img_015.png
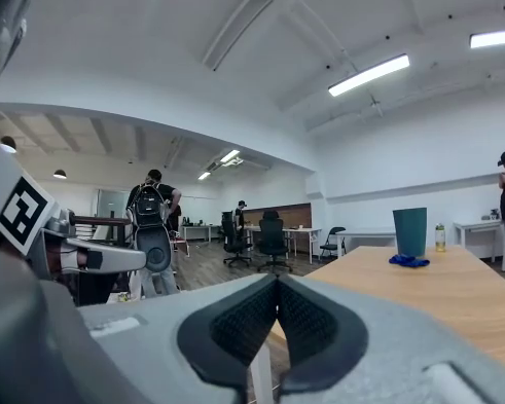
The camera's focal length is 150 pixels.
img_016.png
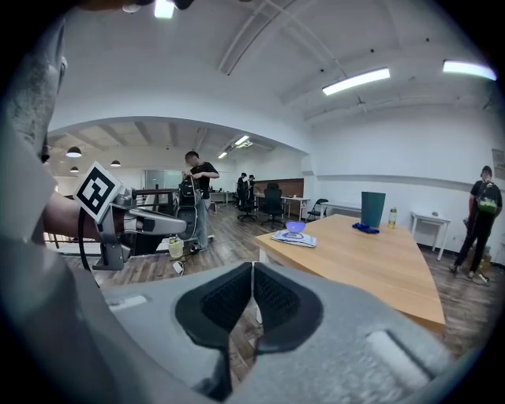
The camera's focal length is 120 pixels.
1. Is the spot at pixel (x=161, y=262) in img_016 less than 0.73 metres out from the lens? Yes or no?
no
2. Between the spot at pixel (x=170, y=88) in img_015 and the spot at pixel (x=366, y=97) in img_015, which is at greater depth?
The spot at pixel (x=366, y=97) in img_015.
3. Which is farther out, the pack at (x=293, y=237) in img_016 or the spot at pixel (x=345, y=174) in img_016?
The spot at pixel (x=345, y=174) in img_016, by depth.
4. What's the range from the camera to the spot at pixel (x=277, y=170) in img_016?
Somewhere near 4.9 metres.
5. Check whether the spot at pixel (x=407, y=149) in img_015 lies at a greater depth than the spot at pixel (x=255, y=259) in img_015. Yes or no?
no
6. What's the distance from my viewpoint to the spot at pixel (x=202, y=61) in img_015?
It's 2.0 metres away.
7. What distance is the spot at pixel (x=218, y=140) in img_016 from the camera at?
I'd estimate 5.3 metres.
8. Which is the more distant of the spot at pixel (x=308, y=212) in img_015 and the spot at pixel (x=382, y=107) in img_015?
The spot at pixel (x=308, y=212) in img_015 lies farther out.
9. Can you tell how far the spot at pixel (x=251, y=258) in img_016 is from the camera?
Around 1.7 metres.
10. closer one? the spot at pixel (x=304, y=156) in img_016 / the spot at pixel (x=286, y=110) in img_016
The spot at pixel (x=286, y=110) in img_016 is the nearer one.
